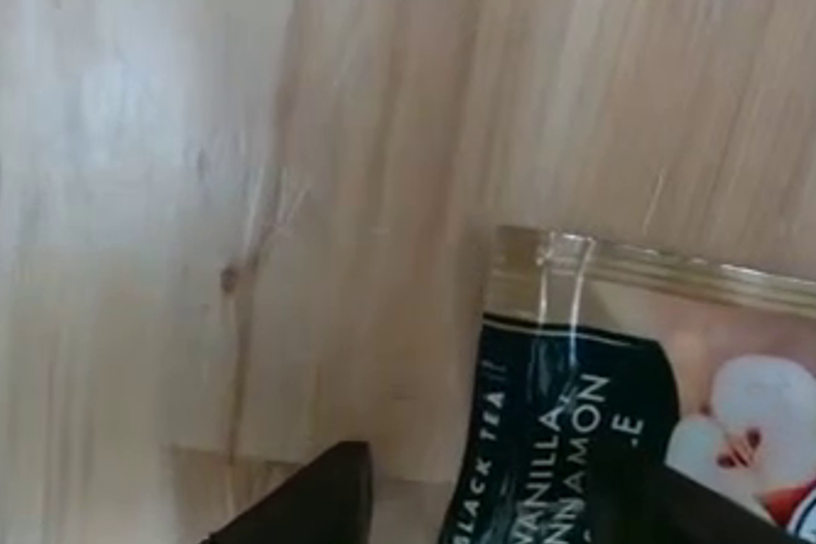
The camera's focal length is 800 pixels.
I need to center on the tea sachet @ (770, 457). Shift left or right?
Right.

